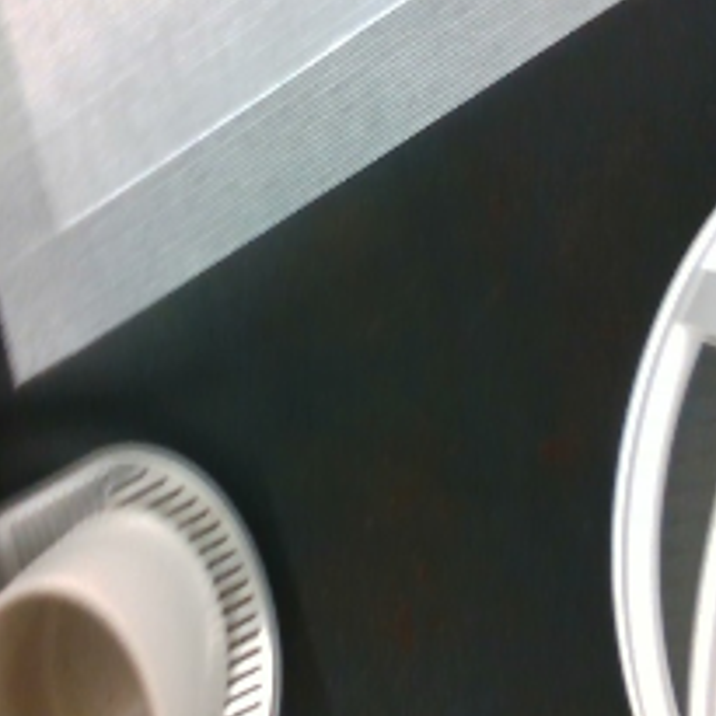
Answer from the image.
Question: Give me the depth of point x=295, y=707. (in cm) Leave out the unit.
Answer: 45.0

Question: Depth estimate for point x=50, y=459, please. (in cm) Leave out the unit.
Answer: 45.5

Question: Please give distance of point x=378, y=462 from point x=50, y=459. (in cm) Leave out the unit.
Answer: 17.3

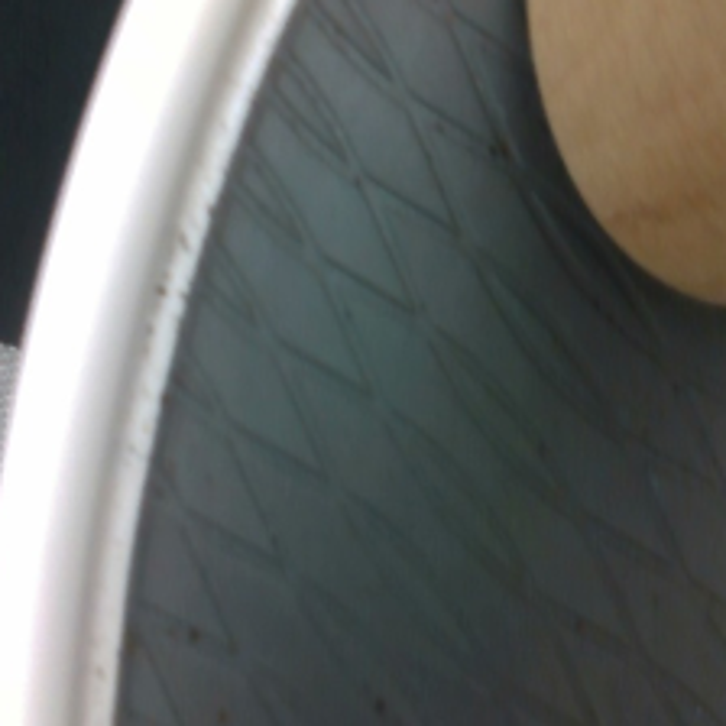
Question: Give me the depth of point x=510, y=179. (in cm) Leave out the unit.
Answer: 11.4

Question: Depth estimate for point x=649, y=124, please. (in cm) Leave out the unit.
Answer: 8.2

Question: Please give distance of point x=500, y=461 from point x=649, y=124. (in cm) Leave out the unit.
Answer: 4.3

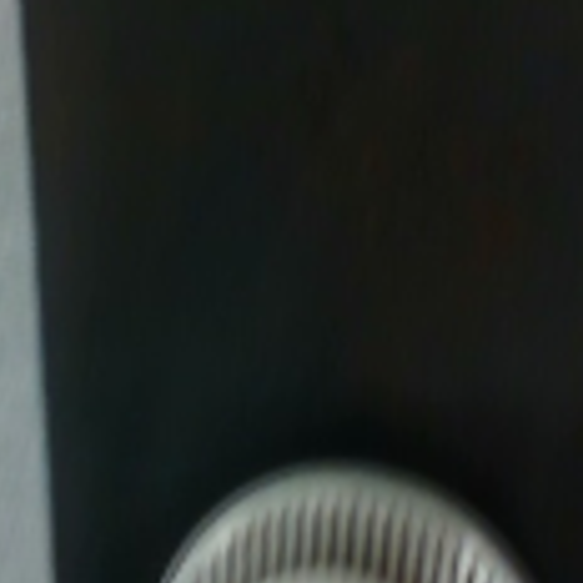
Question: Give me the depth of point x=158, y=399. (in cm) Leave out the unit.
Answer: 42.7

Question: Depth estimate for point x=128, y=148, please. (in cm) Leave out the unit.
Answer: 39.7

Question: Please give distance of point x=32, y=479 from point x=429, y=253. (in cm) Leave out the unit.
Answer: 15.4

